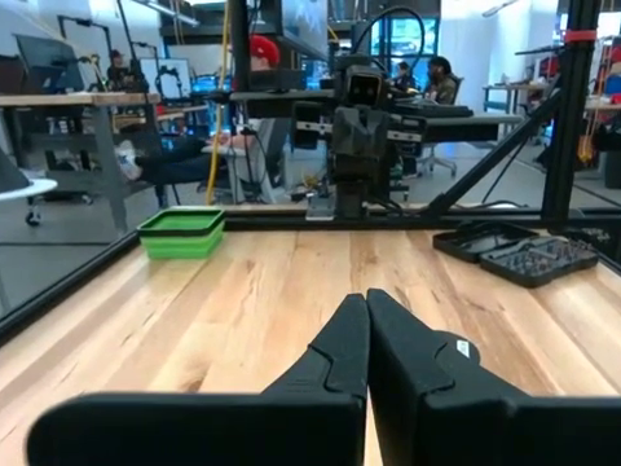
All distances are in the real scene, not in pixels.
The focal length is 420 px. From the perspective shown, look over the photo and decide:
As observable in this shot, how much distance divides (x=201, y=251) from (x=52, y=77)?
3021 millimetres

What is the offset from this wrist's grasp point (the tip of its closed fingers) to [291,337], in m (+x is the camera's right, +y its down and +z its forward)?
(-0.036, 0.093, 0.349)

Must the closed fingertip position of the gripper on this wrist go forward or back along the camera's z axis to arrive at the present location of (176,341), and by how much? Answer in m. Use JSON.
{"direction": "forward", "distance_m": 0.353}

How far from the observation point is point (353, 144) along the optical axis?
1.751ft

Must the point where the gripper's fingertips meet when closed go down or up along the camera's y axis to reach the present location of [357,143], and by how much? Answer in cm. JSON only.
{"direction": "up", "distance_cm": 13.4}

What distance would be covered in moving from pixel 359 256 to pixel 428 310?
176mm

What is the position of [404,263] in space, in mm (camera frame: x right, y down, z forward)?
(140, 45, 619)

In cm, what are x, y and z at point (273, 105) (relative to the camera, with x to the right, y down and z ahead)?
(-9.3, -32.6, 108.1)

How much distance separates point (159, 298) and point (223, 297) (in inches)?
3.28

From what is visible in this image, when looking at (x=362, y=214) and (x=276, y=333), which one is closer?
(x=276, y=333)

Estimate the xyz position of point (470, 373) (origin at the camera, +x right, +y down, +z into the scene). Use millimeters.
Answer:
(24, 21, 62)

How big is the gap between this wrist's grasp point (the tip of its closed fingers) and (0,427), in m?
0.396

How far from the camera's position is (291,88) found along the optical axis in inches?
46.51

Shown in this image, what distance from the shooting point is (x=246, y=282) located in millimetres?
584

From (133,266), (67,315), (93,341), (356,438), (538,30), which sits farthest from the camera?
(538,30)

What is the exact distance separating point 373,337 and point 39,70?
3561 millimetres

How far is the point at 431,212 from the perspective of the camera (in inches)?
30.26

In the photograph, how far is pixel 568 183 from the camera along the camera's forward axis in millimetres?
721

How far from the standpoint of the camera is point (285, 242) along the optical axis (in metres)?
0.721

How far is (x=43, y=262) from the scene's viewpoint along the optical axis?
2.564 m

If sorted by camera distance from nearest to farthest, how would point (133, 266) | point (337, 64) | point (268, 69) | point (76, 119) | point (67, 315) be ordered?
point (67, 315) < point (337, 64) < point (133, 266) < point (268, 69) < point (76, 119)

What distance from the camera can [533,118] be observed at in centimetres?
68.7

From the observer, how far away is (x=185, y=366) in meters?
0.420

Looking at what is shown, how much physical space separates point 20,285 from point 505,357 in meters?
2.557

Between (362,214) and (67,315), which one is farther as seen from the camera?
(362,214)

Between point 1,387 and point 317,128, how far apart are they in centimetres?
45.1
